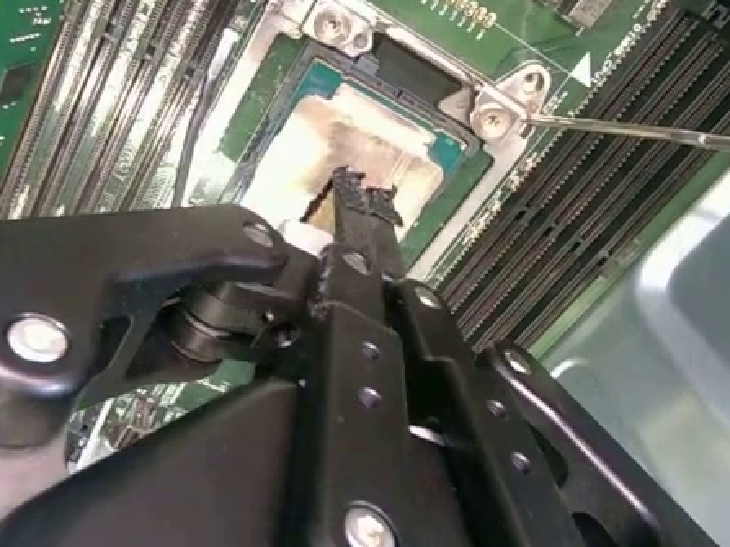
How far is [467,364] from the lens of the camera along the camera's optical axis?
0.108m

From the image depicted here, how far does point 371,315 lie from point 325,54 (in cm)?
7.2

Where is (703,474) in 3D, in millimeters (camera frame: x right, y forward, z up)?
(78, 155, -46)

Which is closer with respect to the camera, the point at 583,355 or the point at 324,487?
the point at 324,487

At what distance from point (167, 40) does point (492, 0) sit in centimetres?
7.7

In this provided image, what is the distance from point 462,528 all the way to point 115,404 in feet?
0.525

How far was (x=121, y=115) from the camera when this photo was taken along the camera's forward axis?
0.157 metres

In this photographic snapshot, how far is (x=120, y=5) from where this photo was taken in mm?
143

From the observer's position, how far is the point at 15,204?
0.543 ft

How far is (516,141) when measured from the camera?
171 mm

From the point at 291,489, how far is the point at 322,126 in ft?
0.352

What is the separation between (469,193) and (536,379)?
0.235 ft

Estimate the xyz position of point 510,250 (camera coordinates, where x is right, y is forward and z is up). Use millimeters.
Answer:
(41, 191, 7)

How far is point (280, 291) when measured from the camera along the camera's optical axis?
110 mm

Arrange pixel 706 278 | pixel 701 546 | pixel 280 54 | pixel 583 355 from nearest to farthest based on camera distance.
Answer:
1. pixel 701 546
2. pixel 280 54
3. pixel 706 278
4. pixel 583 355

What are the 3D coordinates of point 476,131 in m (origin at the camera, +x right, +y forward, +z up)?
(0.028, 0.165, 0.036)

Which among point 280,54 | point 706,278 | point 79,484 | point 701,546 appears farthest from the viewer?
point 706,278

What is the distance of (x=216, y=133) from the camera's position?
0.162 meters

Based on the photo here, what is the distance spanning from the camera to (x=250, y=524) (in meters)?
0.064

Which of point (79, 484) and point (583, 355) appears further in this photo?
point (583, 355)

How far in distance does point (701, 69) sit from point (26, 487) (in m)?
0.171

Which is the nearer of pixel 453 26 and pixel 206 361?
pixel 206 361

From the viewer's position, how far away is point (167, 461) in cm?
6.5
